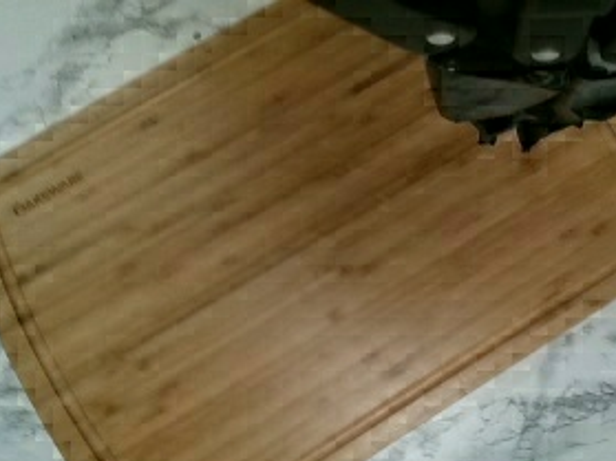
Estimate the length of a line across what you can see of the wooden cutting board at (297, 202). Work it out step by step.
True size ≈ 29.0 cm
Edges: (205, 44), (424, 419)
Size in pixels = √((424 - 205)² + (419 - 44)²) = 434 px
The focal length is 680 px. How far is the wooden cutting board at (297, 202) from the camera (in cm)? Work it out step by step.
Depth = focal length × true size / size in pixels = 680 × 29.0 / 434 = 45.4 cm
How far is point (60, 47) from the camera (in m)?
0.478
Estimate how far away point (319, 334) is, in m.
0.429
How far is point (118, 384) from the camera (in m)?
0.422
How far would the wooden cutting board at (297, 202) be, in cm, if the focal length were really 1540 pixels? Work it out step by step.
Depth = focal length × true size / size in pixels = 1540 × 29.0 / 434 = 102.9 cm
